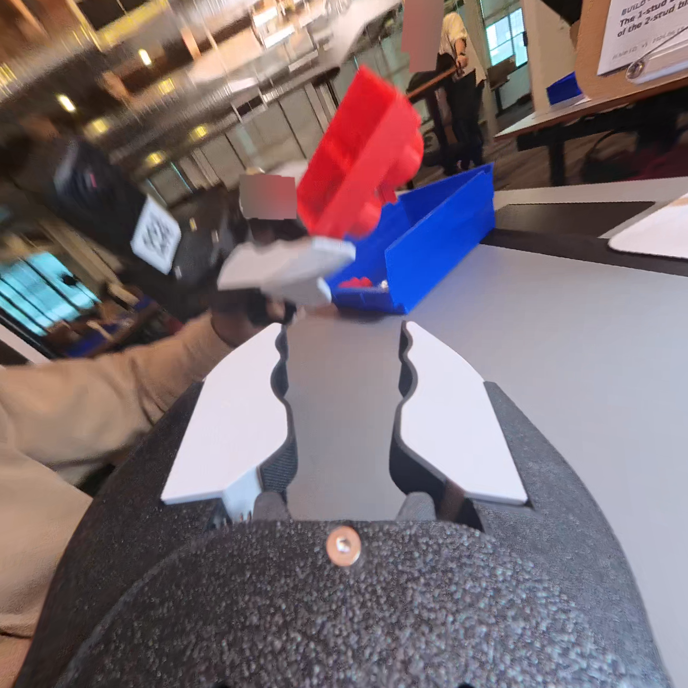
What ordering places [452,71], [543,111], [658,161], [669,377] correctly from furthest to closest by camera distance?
[452,71]
[543,111]
[658,161]
[669,377]

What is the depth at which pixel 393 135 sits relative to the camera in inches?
4.70

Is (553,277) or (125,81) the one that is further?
(125,81)

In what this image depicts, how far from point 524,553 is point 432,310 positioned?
1.216 ft

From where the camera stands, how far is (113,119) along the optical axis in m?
3.971

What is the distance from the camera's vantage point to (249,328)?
0.246 metres

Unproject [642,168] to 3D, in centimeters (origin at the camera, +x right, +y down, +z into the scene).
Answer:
(153.9, -90.7, 149.0)

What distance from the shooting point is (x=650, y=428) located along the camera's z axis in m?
0.179

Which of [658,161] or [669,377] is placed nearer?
[669,377]

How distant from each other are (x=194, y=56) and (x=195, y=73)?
185 mm

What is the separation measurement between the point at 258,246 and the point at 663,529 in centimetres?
28.7

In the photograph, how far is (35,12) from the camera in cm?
261.8

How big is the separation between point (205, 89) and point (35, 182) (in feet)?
19.722

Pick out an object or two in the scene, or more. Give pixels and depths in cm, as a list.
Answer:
- blue bin [439,238]: 42.2 cm
- grey table [521,353]: 26.9 cm
- clipboard [648,33]: 23.9 cm

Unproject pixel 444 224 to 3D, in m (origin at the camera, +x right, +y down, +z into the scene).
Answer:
(0.147, -0.174, 0.421)

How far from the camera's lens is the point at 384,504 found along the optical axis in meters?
0.220

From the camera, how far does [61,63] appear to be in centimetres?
242.2

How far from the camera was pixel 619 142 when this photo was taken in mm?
1983
